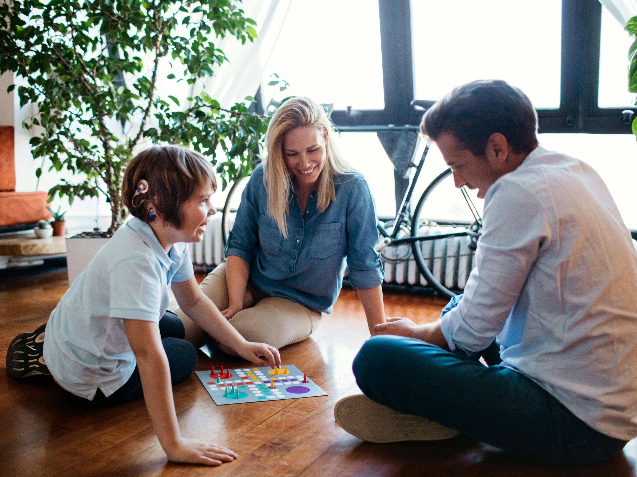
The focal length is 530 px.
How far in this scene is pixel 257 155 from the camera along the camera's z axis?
260 centimetres

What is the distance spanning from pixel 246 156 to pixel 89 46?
1942 millimetres

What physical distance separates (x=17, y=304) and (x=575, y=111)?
288cm

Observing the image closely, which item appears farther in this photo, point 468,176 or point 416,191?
point 416,191

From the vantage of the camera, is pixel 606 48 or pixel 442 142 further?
pixel 606 48

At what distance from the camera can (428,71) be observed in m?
3.02

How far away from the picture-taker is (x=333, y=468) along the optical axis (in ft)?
3.61

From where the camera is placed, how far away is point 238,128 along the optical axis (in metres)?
2.35

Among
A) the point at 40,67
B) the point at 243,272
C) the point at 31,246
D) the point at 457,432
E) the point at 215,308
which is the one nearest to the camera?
the point at 457,432

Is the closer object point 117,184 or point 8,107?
point 117,184

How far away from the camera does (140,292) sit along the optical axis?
3.61ft

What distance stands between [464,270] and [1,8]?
2417mm

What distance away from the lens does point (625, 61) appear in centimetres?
256

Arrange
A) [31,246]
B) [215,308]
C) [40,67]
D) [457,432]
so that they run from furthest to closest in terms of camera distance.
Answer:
[31,246], [40,67], [215,308], [457,432]

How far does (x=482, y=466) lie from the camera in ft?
3.69

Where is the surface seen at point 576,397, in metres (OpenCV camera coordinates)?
(0.48, 0.30, 1.00)

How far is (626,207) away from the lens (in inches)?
109

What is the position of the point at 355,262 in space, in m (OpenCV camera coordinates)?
(0.12, 0.08, 1.79)

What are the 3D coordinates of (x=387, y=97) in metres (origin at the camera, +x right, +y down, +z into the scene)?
(0.40, -0.82, 3.09)

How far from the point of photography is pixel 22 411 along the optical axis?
137 cm

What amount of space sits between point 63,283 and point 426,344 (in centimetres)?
253

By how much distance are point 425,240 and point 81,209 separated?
7.76ft

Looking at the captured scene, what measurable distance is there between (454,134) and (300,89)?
2.51 metres
